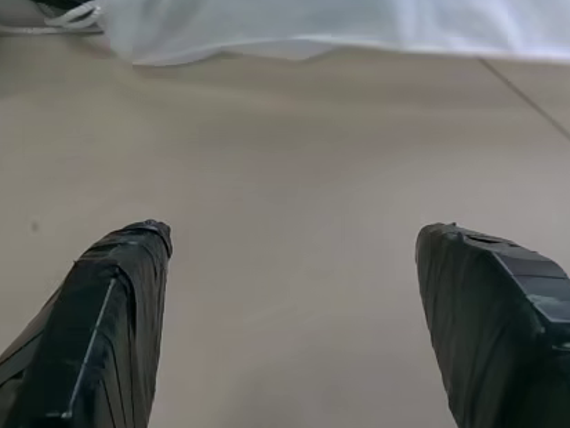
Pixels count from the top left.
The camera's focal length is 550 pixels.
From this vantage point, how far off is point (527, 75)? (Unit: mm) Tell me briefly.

The estimated depth of point (527, 75) from the camera is 233 millimeters.

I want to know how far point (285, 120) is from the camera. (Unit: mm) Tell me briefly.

In this image, the depth of point (285, 120) is roughly 201 millimeters.

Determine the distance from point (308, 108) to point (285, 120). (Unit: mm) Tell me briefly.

As the crow flies, point (308, 108) to point (285, 120) is 11 millimeters.

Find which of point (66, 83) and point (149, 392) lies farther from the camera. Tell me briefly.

When point (66, 83) and point (149, 392) are compared by camera distance, the farther is point (66, 83).

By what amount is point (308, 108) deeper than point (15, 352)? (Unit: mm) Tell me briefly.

With point (15, 352) set to zero depth, point (308, 108) sits at 144 millimeters.

